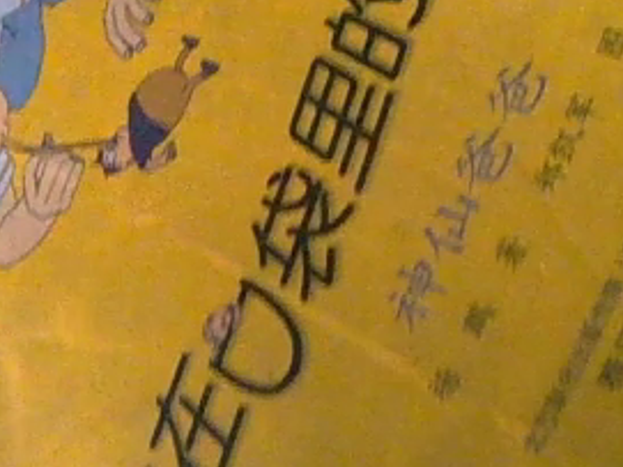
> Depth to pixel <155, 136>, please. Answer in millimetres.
Approx. 138mm
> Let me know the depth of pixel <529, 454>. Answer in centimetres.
Approx. 9.3cm
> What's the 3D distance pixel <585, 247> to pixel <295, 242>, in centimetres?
Approx. 3.8cm
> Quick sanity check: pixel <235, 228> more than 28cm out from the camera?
Nope
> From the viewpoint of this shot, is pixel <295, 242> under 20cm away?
Yep
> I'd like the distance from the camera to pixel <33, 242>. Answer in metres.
Approx. 0.146m
